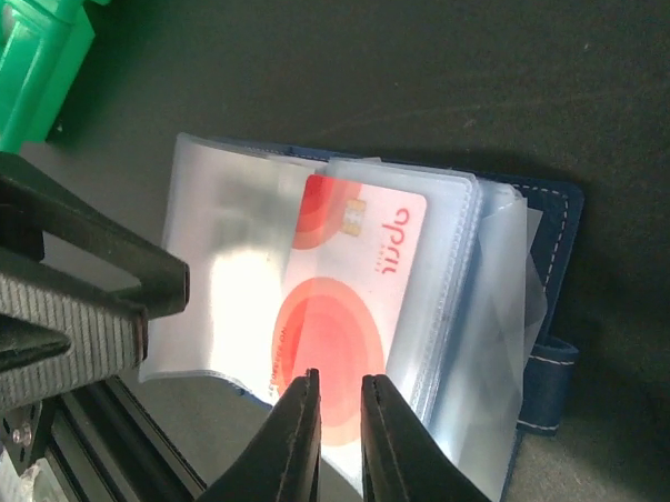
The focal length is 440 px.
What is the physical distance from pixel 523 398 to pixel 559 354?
0.044ft

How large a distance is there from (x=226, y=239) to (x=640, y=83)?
5.73 inches

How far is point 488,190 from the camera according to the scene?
0.351ft

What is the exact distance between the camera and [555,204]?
11.4cm

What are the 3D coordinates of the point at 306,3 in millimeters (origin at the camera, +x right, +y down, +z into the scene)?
(-12, -100, 174)

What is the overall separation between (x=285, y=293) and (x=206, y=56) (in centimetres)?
13.2

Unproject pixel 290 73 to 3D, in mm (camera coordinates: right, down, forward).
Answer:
(-18, -73, 177)

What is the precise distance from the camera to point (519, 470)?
0.120m

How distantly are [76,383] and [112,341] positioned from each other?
0.015m

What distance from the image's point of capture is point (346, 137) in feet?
0.522

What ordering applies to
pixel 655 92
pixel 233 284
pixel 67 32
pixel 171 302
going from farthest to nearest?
pixel 67 32 > pixel 233 284 > pixel 171 302 > pixel 655 92

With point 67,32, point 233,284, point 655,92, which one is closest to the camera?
point 655,92

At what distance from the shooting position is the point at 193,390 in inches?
8.10

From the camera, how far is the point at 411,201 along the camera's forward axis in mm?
121

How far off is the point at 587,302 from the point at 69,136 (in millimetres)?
330

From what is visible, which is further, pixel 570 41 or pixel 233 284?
pixel 233 284

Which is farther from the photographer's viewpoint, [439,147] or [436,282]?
[439,147]

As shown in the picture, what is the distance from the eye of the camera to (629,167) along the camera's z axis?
0.354 feet

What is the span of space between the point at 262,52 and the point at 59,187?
101 millimetres

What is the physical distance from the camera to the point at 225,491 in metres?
0.053

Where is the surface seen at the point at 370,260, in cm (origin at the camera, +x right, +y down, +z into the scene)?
(1.1, 0.3, 13.0)

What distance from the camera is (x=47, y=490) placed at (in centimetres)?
28.3
